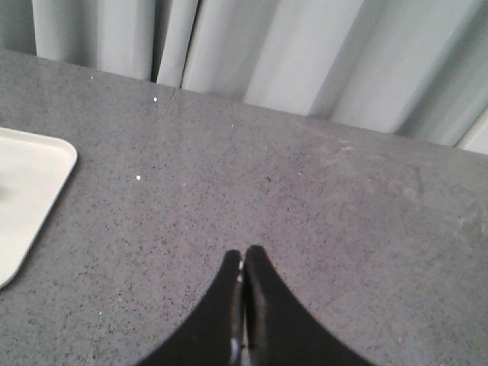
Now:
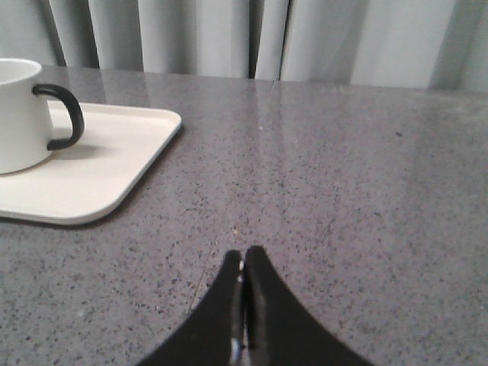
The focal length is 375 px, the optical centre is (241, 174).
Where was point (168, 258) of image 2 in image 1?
[62, 330]
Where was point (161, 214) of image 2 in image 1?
[56, 279]
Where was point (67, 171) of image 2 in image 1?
out of view
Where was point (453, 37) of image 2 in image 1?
[332, 78]
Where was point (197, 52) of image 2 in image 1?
[98, 43]
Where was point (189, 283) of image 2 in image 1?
[79, 356]
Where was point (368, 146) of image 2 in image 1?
[242, 192]
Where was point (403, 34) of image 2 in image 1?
[293, 67]
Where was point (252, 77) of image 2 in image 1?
[154, 80]
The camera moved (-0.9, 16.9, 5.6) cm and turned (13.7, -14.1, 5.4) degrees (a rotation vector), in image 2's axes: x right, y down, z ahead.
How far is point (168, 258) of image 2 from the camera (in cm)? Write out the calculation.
In image 1: (62, 330)
Lens distortion: small
With the camera's turn undone = (62, 330) rotated by (-13.7, 14.1, -5.4) degrees = (169, 444)
Parallax in y = 444 - 258 = 186 px
Pixels from centre = 444 - 174 = 270 px
Depth = (focal length · move down - pixels from centre · move ahead) / parallax = (375 · 16.9 - 270 · 5.6) / 186 = (6337.5 - 1512) / 186 = 4825.5 / 186 = 25.9 cm
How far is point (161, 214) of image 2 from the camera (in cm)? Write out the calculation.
In image 1: (56, 279)
Lens distortion: small
With the camera's turn undone = (56, 279) rotated by (-13.7, 14.1, -5.4) degrees = (162, 384)
Parallax in y = 384 - 214 = 170 px
Pixels from centre = 384 - 174 = 210 px
Depth = (focal length · move down - pixels from centre · move ahead) / parallax = (375 · 16.9 - 210 · 5.6) / 170 = (6337.5 - 1176) / 170 = 5161.5 / 170 = 30.4 cm
